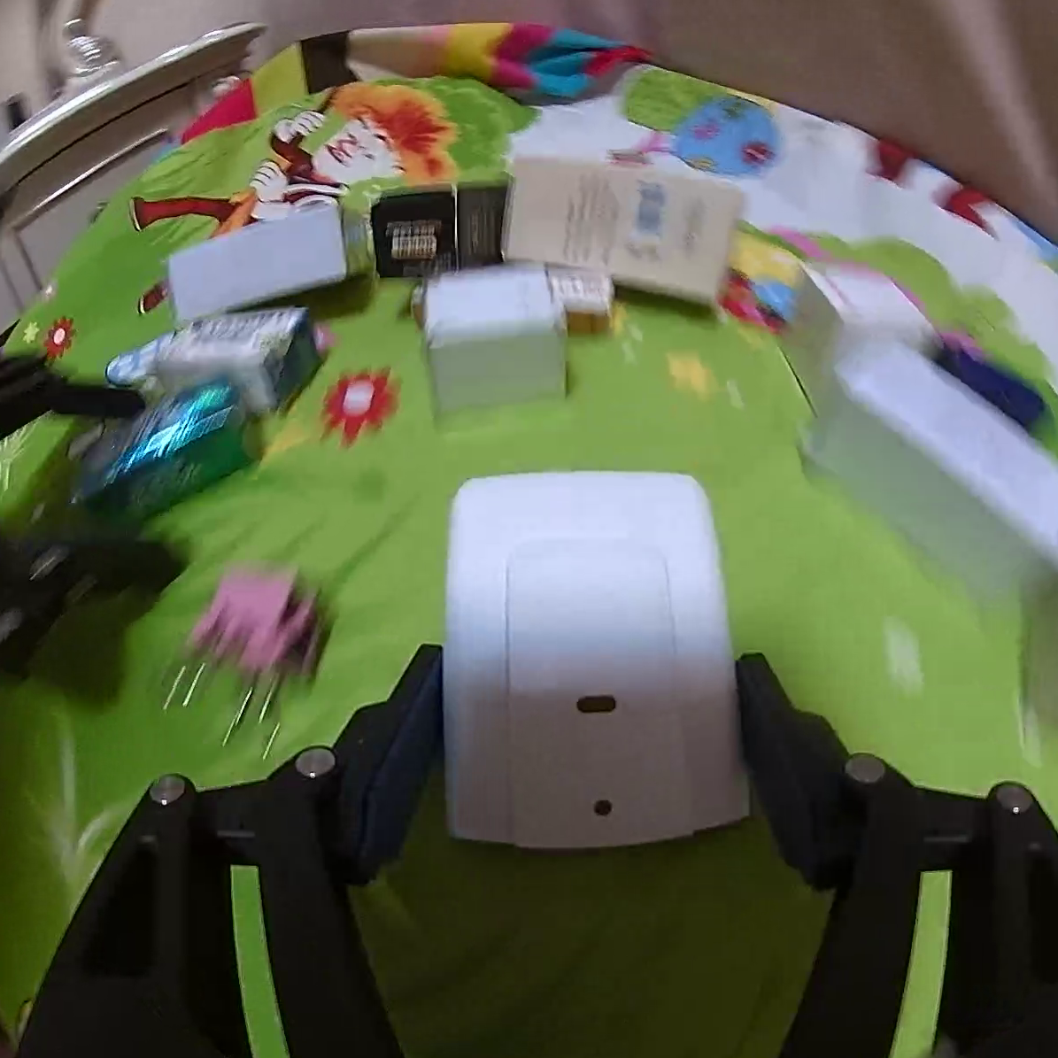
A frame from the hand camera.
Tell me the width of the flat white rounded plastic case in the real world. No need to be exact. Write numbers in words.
two inches

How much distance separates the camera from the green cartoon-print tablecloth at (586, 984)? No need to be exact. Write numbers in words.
four inches

